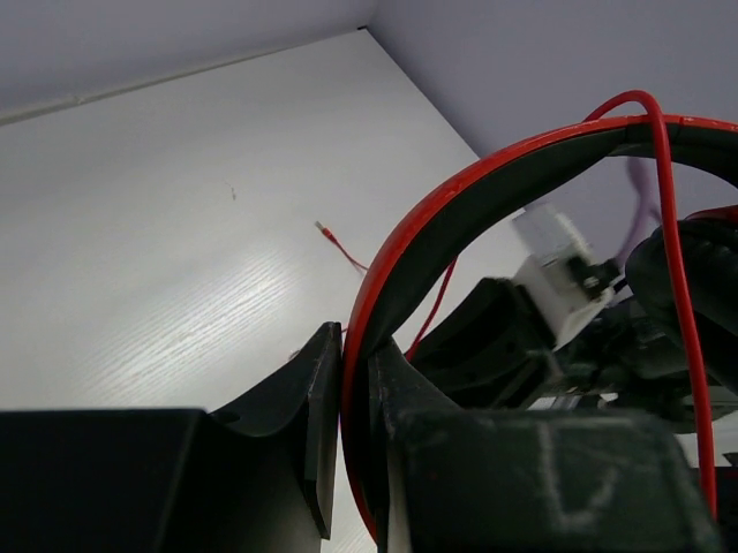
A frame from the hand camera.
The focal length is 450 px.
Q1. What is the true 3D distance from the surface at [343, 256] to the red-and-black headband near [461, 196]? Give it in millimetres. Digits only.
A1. 501

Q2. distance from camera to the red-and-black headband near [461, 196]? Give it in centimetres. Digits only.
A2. 11.4

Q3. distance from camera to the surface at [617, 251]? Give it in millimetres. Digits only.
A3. 775

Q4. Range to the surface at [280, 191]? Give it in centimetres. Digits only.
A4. 61.0

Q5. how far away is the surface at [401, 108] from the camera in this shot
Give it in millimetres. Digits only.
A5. 799

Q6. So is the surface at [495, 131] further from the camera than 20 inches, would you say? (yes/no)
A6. Yes

